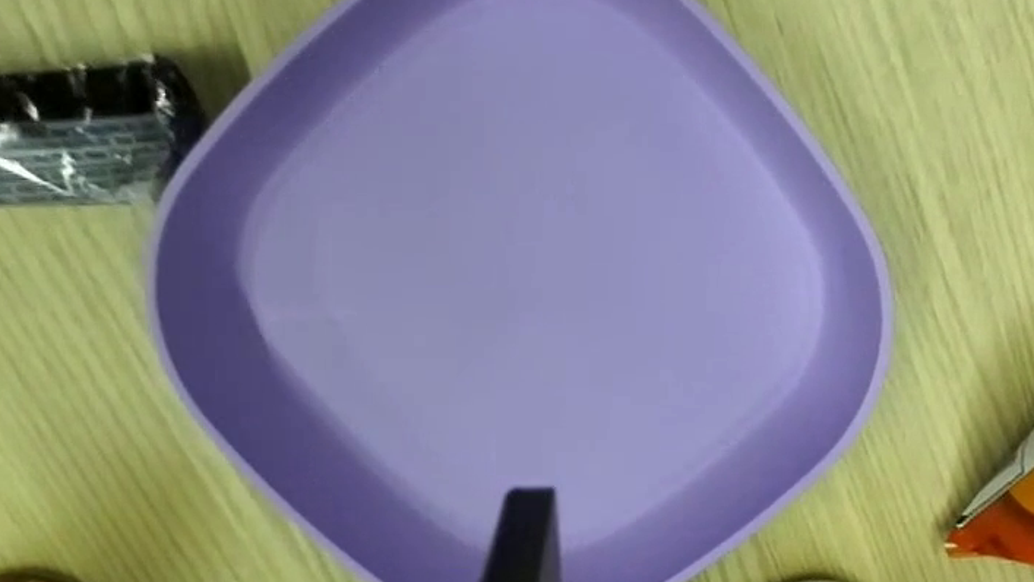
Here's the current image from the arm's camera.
Input: Can the camera see the purple plate right now?
Output: yes
